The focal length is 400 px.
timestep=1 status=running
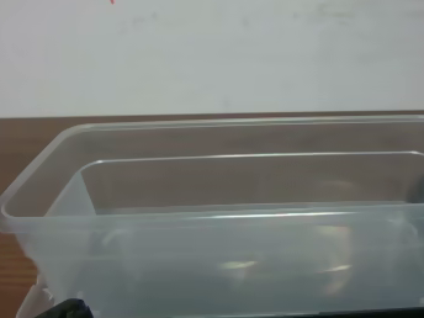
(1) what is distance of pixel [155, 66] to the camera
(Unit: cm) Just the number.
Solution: 59.5
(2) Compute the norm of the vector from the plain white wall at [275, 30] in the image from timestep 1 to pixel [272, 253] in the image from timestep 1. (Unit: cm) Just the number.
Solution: 39.1
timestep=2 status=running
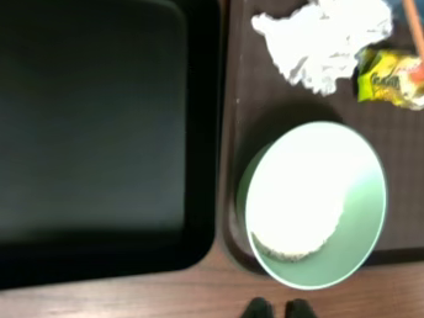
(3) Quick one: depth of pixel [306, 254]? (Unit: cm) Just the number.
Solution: 32.0
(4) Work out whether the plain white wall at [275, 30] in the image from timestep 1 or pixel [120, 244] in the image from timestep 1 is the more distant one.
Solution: plain white wall at [275, 30] in the image from timestep 1
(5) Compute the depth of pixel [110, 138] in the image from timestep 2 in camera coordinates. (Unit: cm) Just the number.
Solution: 27.2
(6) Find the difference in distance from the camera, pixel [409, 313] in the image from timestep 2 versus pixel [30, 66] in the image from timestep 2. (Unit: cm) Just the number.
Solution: 11.6
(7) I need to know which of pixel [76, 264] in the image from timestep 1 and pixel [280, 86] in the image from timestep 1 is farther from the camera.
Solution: pixel [280, 86] in the image from timestep 1
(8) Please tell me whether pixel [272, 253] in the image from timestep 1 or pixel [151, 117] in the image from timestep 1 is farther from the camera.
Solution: pixel [151, 117] in the image from timestep 1
